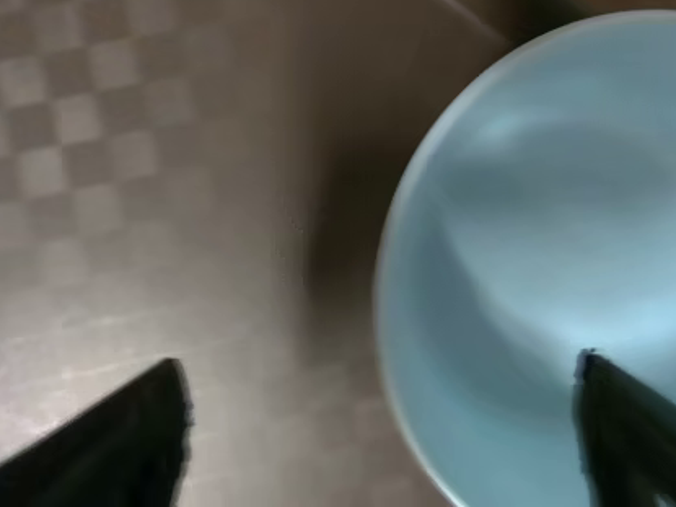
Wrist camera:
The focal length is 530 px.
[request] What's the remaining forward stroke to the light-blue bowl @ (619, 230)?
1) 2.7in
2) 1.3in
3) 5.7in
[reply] 1
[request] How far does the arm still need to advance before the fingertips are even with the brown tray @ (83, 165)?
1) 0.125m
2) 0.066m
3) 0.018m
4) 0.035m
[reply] 2
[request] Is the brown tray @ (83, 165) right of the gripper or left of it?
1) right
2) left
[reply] 2
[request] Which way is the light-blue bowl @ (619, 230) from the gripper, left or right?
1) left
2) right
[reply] 2
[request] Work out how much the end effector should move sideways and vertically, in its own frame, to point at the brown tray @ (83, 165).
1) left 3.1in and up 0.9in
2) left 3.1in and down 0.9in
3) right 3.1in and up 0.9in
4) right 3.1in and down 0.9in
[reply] 1
